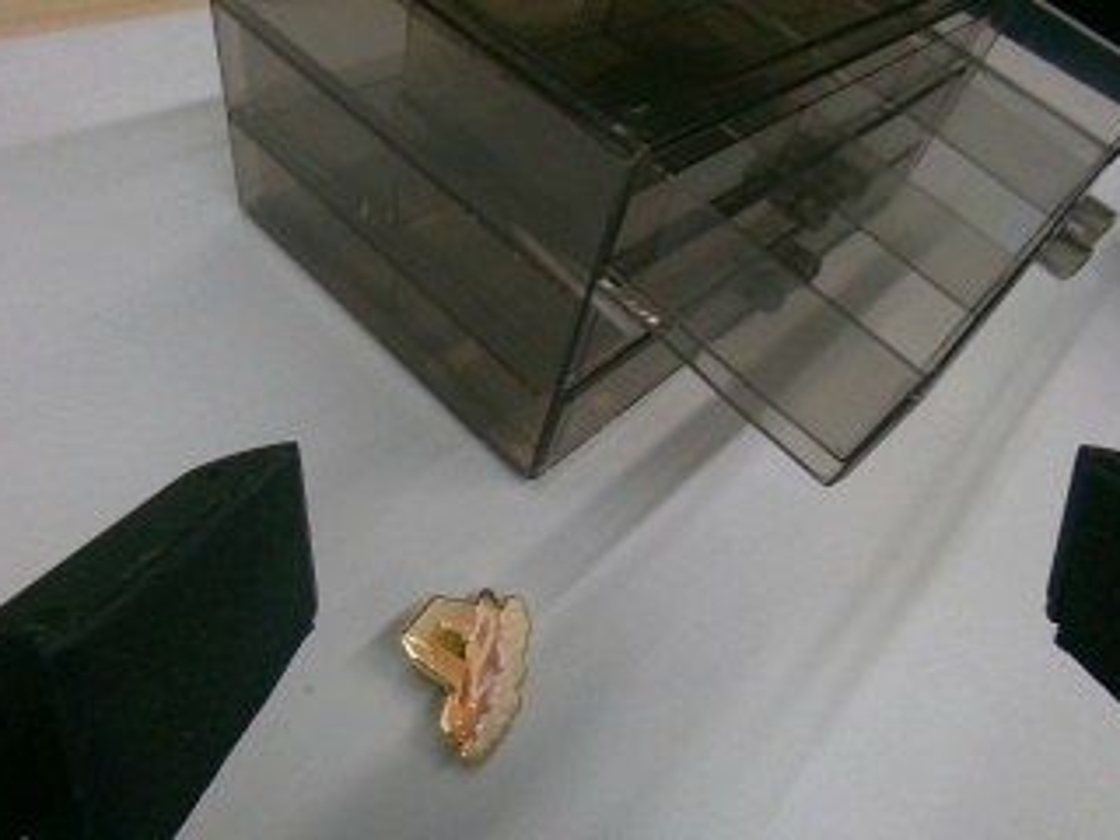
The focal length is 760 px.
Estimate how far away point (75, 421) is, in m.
0.186
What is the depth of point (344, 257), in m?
0.211
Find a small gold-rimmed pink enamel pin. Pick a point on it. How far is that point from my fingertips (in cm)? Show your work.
Where the fingertips would meet: at (677, 470), depth ≈ 11.4 cm
Small gold-rimmed pink enamel pin: at (470, 670), depth ≈ 16.9 cm
Forward = object depth - fingertip depth = 16.9 - 11.4 = 5.5 cm
Right of the fingertips ≈ -4.1 cm
Down from the fingertips ≈ 4.8 cm
Straight-line distance = √(forward² + right² + down²) = √(5.5² + (-4.1)² + 4.8²) = 8.4 cm
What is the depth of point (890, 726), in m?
0.197
